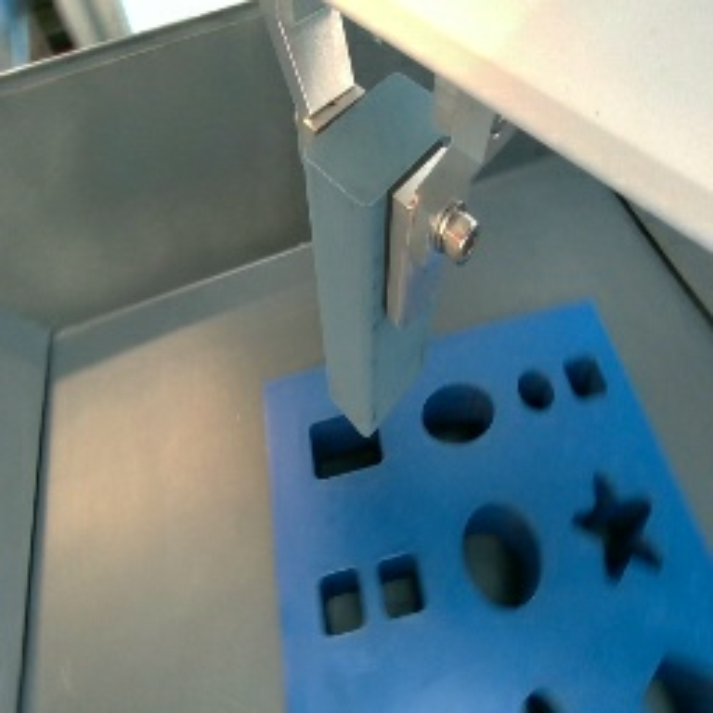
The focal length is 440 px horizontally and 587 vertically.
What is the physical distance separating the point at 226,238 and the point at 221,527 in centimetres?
18.5

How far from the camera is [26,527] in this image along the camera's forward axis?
0.985 ft

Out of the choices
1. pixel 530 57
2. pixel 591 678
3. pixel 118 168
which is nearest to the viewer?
pixel 530 57

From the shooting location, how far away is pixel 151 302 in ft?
1.26

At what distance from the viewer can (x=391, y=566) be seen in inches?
9.68

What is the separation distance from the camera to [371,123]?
0.12 meters

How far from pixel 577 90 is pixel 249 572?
0.28 m

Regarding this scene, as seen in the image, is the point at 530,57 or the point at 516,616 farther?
the point at 516,616

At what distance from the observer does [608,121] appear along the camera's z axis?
65 millimetres

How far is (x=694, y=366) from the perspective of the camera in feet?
1.07

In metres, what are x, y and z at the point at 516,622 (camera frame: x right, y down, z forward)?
(0.086, 0.102, 0.220)

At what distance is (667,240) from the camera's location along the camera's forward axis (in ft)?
1.19

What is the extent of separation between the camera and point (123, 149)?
322 millimetres

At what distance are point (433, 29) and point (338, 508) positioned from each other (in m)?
0.20

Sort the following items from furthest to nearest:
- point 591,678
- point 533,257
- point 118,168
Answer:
point 533,257 → point 118,168 → point 591,678

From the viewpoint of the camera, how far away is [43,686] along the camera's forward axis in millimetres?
266

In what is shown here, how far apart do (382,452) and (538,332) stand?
123 mm

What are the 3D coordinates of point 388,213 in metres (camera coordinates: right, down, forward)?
(0.011, -0.030, 0.120)

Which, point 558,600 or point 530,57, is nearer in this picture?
point 530,57

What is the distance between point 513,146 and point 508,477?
10.35 inches

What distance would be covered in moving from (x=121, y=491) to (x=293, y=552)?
0.504 feet

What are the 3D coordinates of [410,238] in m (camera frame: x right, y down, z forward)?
(0.017, -0.024, 0.119)

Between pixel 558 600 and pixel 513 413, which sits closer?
pixel 558 600
